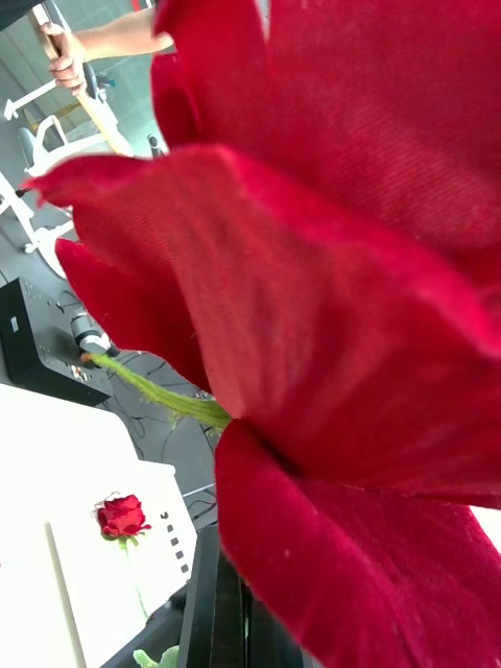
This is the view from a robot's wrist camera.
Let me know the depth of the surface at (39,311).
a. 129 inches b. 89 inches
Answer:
b
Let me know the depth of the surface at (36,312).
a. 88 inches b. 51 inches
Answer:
a
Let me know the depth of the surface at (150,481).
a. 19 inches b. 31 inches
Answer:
b
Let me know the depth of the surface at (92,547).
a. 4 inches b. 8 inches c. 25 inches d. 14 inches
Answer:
c
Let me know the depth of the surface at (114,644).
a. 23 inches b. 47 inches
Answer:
a
